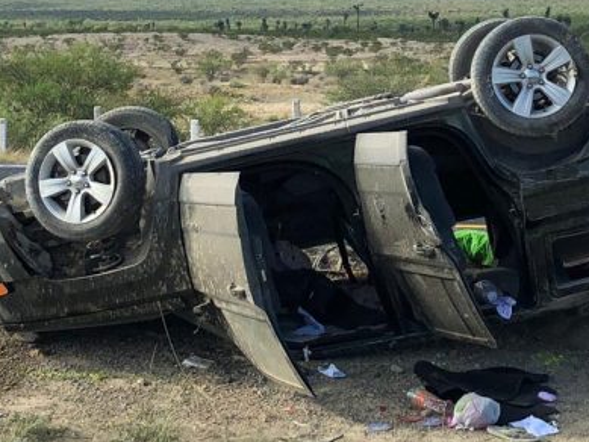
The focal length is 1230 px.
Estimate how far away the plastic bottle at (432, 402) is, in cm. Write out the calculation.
Opposite edges: (406, 394), (450, 416)
Real size ≈ 27.5 cm
Apparent size = sqrt((450 - 406)^2 + (416 - 394)^2) = 49 px
Depth = focal length * real size / apparent size = 1230 * 27.5 / 49 = 690.3 cm
